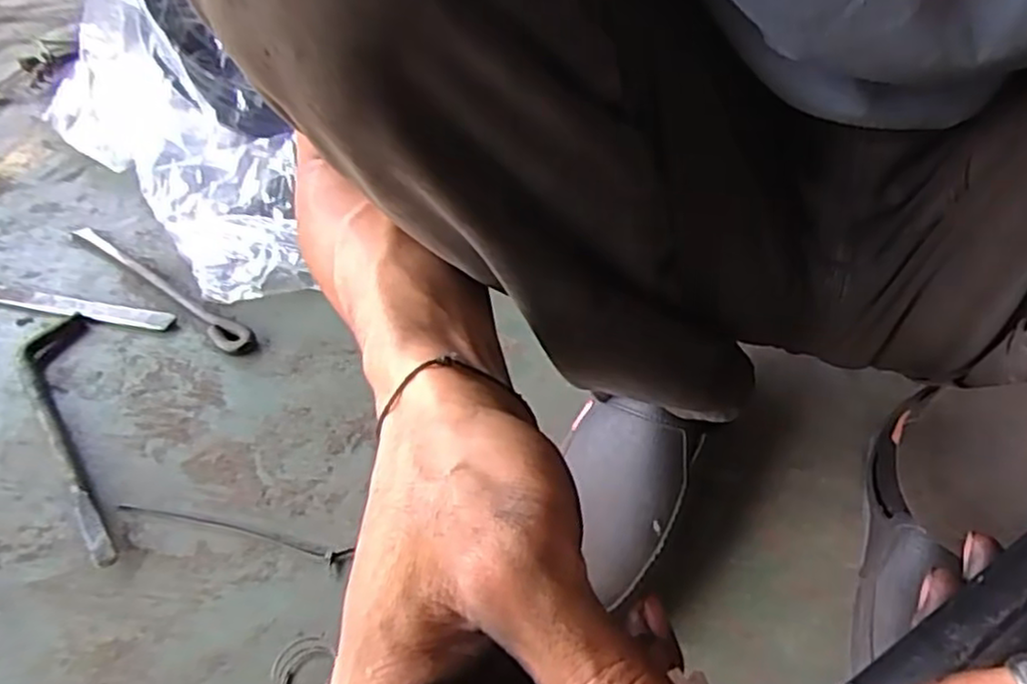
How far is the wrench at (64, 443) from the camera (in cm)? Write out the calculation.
Edges: (62, 318), (98, 566)
Real size parallel to the image plane ≈ 18.7 cm
Size in pixels = √((98 - 62)² + (566 - 318)²) = 251 px
Focal length ≈ 710 px
Distance = focal length × real size / size in pixels = 710 × 18.7 / 251 = 52.9 cm
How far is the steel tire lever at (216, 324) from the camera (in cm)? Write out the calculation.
Edges: (72, 236), (253, 350)
Real size parallel to the image plane ≈ 20.5 cm
Size in pixels = √((253 - 72)² + (350 - 236)²) = 214 px
Distance = focal length × real size / size in pixels = 710 × 20.5 / 214 = 68.0 cm
